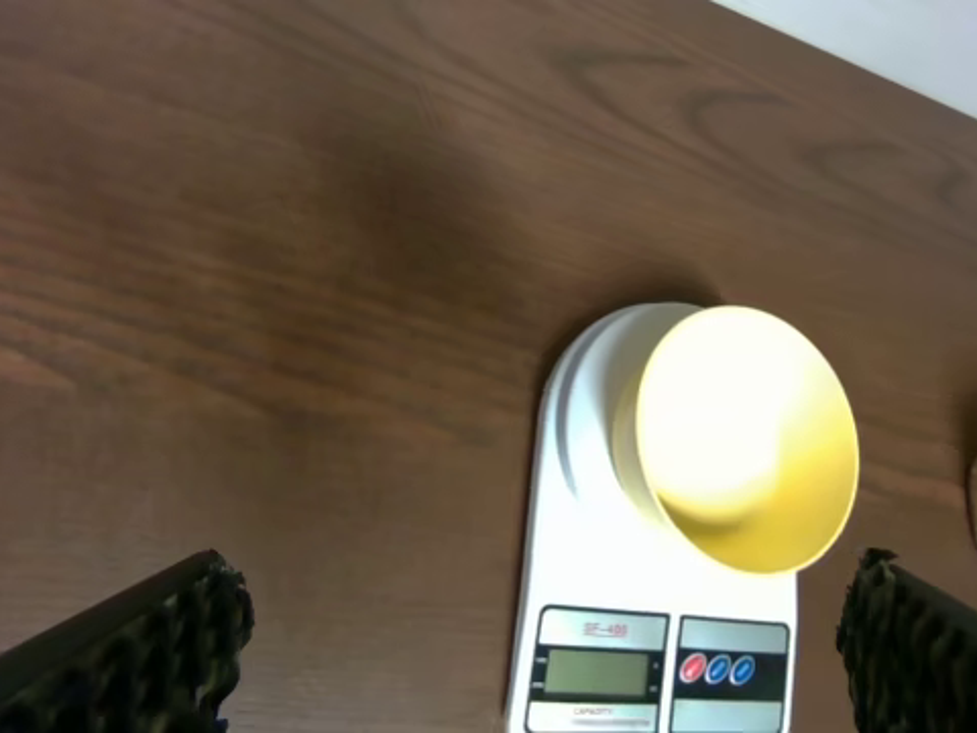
Moving straight along its axis, the tool tip reaches the level of the display after 13.6 cm.
Judging by the wrist camera, the tool tip reaches alignment with the scale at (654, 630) by moving down.
The remaining forward travel before the fingers are even with the scale is 15.6 cm.
